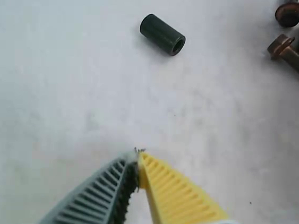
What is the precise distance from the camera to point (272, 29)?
0.198 m

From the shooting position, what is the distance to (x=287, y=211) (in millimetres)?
150

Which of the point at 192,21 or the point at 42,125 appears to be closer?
the point at 42,125

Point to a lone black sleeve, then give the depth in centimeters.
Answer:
[162,34], 18.9 centimeters

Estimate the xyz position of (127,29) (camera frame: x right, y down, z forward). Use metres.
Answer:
(-0.020, -0.074, 0.213)

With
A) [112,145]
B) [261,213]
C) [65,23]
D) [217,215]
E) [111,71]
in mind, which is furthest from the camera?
[65,23]

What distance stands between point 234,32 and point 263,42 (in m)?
0.025

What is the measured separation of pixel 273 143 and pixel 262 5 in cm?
12.3

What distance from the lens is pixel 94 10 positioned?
8.83 inches

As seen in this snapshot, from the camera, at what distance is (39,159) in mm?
176

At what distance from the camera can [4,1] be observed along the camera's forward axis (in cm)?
24.0

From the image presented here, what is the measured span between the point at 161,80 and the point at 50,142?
9.6 centimetres

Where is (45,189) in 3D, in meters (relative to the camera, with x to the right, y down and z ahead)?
(-0.072, 0.053, 0.168)

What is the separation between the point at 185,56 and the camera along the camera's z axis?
0.197 meters

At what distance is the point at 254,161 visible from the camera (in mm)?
163

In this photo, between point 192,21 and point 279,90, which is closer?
point 279,90

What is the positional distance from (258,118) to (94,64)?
13.6 cm

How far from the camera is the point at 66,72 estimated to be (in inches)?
7.94
